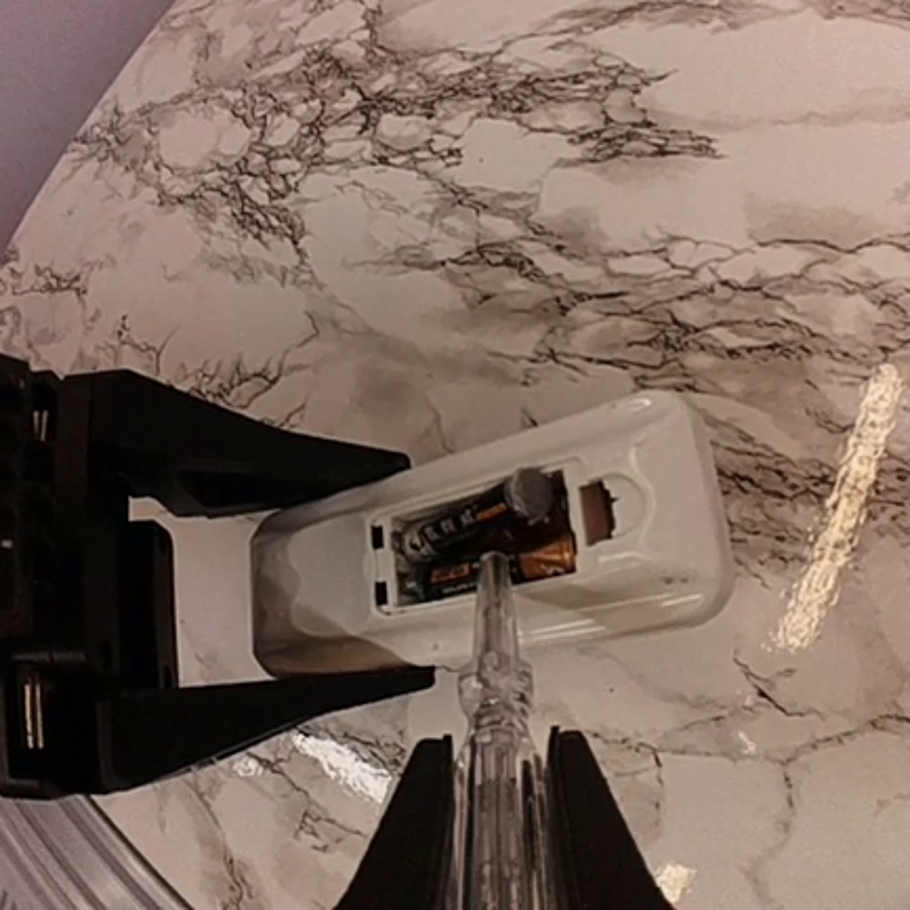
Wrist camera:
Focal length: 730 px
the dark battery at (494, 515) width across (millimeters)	12
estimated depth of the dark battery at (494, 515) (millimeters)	152
